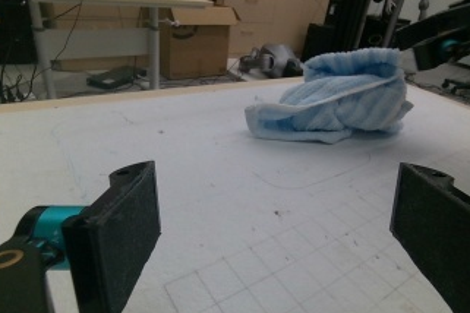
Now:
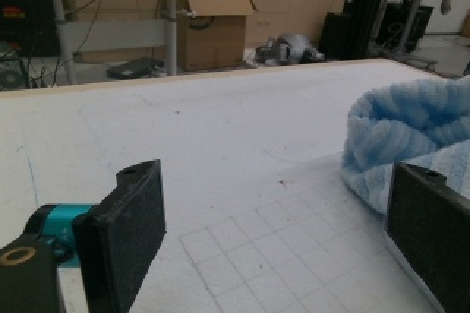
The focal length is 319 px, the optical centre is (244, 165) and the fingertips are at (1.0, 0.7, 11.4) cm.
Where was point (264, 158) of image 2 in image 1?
[256, 185]
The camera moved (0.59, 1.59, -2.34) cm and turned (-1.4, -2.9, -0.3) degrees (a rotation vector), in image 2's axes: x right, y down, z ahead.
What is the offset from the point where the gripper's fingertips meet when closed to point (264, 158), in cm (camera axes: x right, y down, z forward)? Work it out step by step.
Match in image 1: (256, 185)
Lens distortion: small
With the camera's turn undone = (256, 185) rotated by (1.4, 2.9, 0.3) degrees = (272, 177)
Shift in y = 177 - 158 = 19 px
Pixels from centre = 177 - 165 = 12 px
Depth = (focal length * move down - pixels from centre * move ahead) / shift = (319 * 1.59 - 12 * (-2.34)) / 19 = (507.21 - (-28.08)) / 19 = 535.29 / 19 = 28.2 cm
Right of the camera = (x - centre x) * depth / focal length = (264 - 244) * 28.2 / 319 = 1.8 cm
Down from the camera = (y - centre y) * depth / focal length = (158 - 165) * 28.2 / 319 = -0.6 cm
From the fingertips = (right, down, depth) - fingertips = (1.8, -0.6, 28.2) - (1.0, 0.7, 11.4) = (0.8, -1.3, 16.8) cm
Would closing now pinch that exact spot? no
